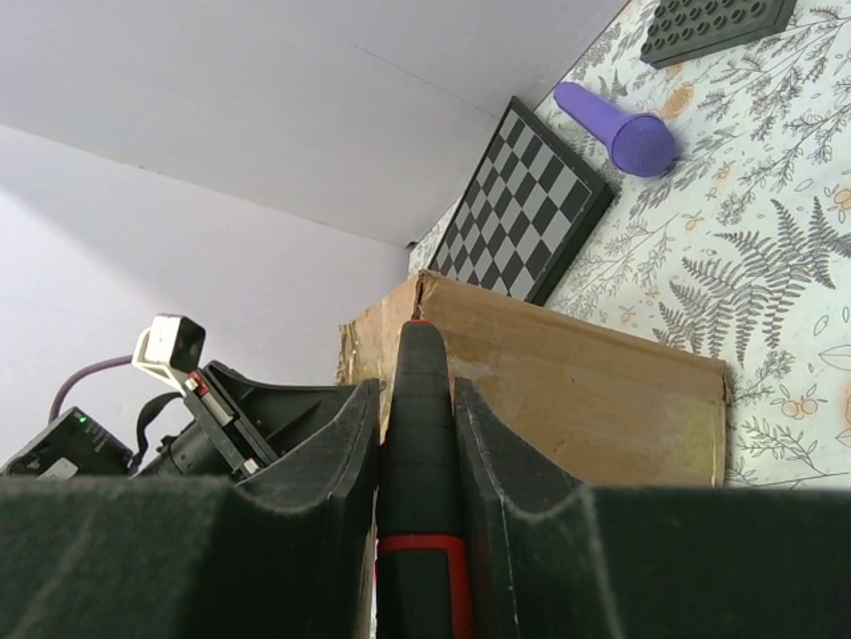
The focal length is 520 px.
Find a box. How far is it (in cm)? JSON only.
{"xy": [625, 409], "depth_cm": 29.8}
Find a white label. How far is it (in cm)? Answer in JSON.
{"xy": [63, 466], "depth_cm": 32.9}
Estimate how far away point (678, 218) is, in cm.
40.7
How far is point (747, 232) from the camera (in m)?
0.347
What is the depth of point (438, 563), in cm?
9.0
